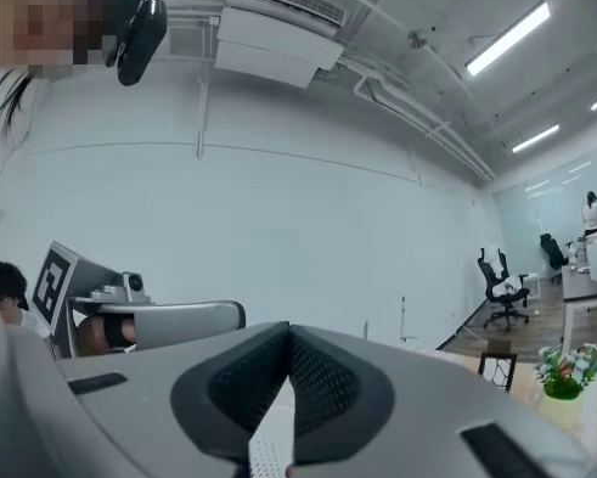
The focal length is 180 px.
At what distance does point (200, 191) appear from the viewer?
44.32 inches

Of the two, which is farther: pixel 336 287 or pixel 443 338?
pixel 443 338

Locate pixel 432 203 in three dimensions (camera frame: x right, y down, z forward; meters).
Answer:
(1.883, -0.466, 2.245)

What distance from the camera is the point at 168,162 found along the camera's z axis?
106.2cm

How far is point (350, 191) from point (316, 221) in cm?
50.1

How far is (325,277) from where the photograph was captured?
1.38 meters

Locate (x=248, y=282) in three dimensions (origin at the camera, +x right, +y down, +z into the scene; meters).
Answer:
(-0.322, 0.288, 1.158)

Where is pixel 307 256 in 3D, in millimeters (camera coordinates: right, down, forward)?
(63, 126, 1349)

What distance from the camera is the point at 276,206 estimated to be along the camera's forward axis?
132.3cm

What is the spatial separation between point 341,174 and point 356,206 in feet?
1.08

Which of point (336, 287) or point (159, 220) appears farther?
point (336, 287)

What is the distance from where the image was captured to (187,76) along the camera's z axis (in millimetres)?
1191

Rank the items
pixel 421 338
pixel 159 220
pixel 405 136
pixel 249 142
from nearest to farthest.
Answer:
pixel 159 220, pixel 249 142, pixel 421 338, pixel 405 136

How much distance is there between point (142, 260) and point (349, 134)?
2185mm

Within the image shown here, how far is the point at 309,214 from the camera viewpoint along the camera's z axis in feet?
4.65

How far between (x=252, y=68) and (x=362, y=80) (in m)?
1.03

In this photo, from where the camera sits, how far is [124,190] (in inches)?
36.42

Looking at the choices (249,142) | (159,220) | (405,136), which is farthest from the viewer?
(405,136)

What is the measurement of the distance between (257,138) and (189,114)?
0.61 m

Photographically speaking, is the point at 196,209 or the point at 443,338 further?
the point at 443,338

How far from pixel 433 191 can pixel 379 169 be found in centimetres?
117.9

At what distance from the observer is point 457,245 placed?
2407 millimetres

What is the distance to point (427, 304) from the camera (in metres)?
1.85
